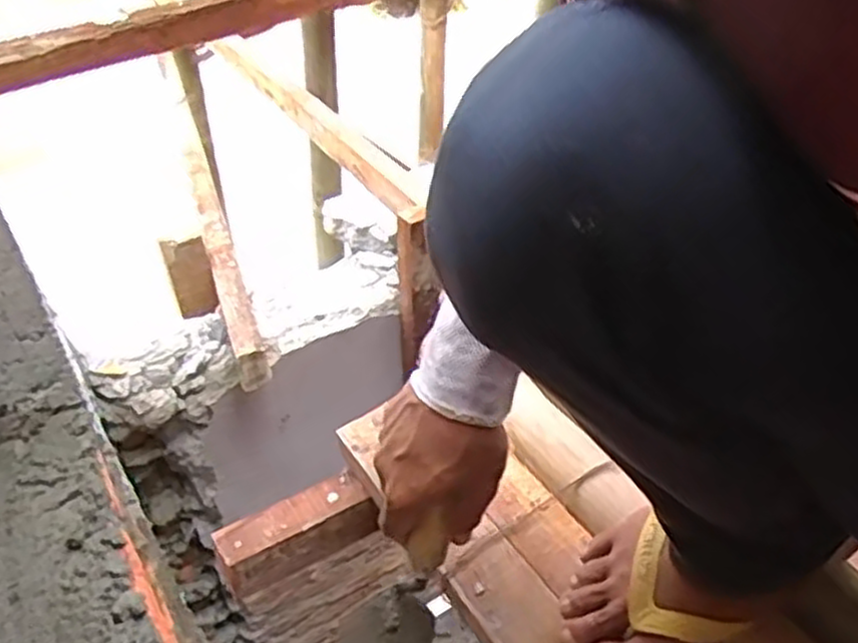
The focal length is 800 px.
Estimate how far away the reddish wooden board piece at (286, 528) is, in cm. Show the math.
Edge pixels: (220, 571), (370, 497)
Physical span ≈ 14.7 cm
Span in the image = √((370 − 220)² + (571 − 497)²) = 167 px
Depth = focal length × physical span ÷ span in the image = 800 × 14.7 ÷ 167 = 70.4 cm
